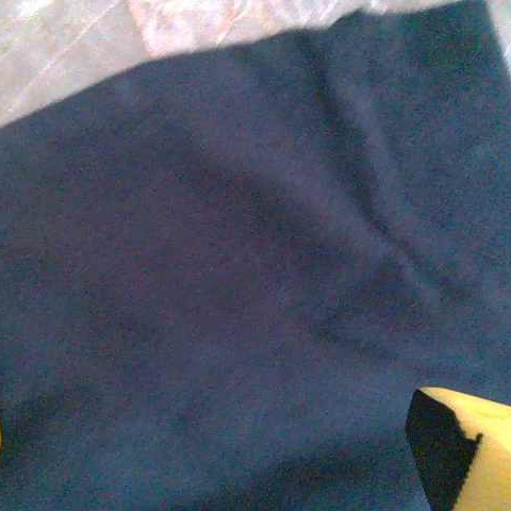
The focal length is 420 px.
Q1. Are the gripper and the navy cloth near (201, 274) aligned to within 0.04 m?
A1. yes

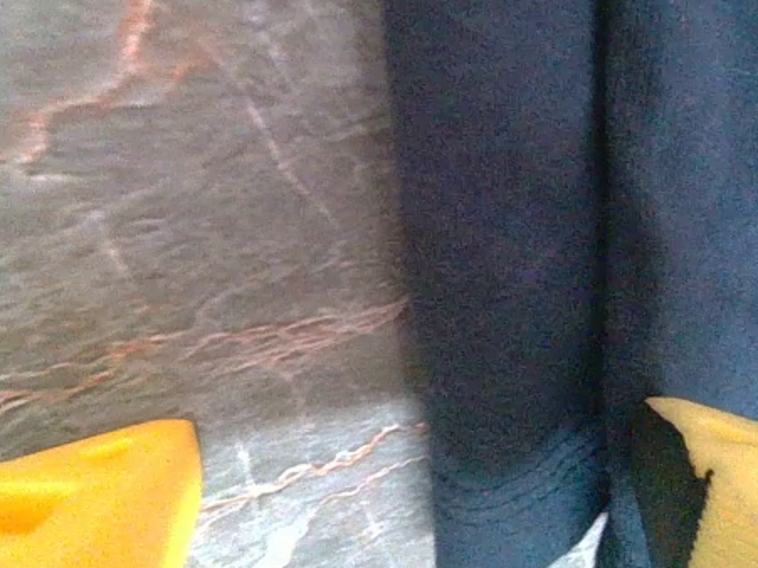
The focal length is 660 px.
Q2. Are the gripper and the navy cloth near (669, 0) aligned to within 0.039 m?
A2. no

